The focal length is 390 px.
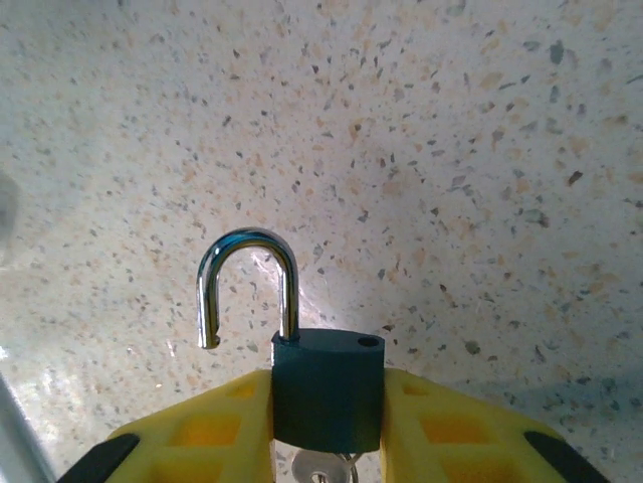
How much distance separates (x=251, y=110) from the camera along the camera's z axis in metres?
0.129

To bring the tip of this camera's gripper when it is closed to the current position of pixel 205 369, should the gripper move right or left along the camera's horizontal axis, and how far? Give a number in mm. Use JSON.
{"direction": "left", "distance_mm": 44}

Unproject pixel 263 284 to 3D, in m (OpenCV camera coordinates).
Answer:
(-0.020, 0.013, 0.130)

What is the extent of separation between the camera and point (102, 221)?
16.4cm

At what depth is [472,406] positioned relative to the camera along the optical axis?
0.072 m

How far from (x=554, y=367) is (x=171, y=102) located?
0.483ft

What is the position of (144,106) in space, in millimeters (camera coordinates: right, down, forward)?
(-69, -53, 150)

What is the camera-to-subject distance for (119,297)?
0.162m

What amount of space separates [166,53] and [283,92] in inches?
2.15

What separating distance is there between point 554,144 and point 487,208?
0.021 m

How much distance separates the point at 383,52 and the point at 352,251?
5.6cm

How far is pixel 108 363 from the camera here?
16.7cm

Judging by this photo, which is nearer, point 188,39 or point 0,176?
point 188,39

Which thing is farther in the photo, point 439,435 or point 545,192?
point 545,192

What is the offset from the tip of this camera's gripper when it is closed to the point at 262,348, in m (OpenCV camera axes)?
(-0.022, 0.000, 0.039)

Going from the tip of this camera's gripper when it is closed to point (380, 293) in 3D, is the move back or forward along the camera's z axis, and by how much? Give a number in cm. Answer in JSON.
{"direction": "forward", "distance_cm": 2.0}

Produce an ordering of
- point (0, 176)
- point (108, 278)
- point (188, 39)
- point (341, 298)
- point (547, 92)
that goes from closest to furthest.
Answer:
point (547, 92) → point (341, 298) → point (188, 39) → point (108, 278) → point (0, 176)

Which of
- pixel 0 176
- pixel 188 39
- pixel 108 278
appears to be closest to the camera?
pixel 188 39

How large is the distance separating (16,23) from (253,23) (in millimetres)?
136

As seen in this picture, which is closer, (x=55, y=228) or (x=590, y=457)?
(x=590, y=457)

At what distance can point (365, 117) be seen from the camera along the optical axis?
11.2 cm

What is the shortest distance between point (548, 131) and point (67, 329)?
201mm

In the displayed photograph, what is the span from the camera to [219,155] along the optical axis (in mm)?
135

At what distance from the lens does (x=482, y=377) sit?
102 mm

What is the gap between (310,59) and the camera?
118 millimetres

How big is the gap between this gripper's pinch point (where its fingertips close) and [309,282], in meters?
0.038

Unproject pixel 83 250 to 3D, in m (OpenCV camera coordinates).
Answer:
(-0.104, 0.002, 0.170)
